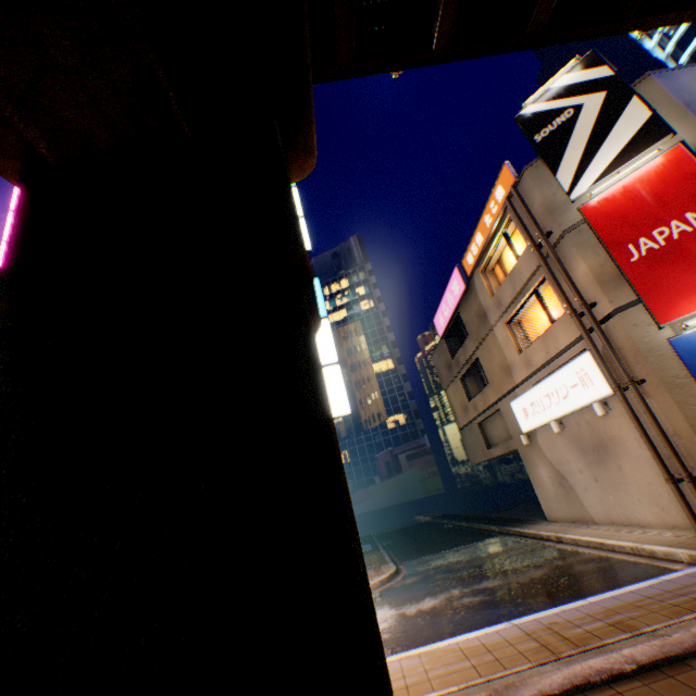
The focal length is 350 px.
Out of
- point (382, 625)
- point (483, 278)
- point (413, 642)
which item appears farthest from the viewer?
point (483, 278)

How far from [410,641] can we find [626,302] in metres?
10.1

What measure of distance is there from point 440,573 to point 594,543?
4883mm

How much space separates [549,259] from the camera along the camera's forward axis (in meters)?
12.0

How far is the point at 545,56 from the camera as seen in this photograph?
147 feet

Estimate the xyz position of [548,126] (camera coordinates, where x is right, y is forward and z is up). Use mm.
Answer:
(6856, 11891, 7562)

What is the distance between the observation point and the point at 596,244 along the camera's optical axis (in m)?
10.5

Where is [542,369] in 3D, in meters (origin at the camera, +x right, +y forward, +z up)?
(7.70, 13.81, -0.84)

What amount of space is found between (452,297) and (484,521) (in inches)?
531

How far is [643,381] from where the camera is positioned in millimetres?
9484

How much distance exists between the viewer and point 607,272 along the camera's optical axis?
10.2m

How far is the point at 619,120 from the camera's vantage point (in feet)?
34.3

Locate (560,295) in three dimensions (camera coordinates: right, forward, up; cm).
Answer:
(696, 1139, 173)

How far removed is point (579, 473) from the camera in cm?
1298

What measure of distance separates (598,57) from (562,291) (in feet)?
24.7

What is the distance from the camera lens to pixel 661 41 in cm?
3180

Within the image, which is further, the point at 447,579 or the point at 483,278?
the point at 483,278

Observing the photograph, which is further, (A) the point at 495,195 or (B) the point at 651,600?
(A) the point at 495,195

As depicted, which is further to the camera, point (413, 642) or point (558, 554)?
point (558, 554)

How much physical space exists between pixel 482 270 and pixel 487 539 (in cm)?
1265

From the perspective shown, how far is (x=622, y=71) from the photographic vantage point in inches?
1409

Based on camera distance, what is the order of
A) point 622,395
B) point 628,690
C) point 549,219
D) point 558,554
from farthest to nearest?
point 549,219 > point 558,554 > point 622,395 > point 628,690

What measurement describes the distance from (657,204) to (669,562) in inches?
353
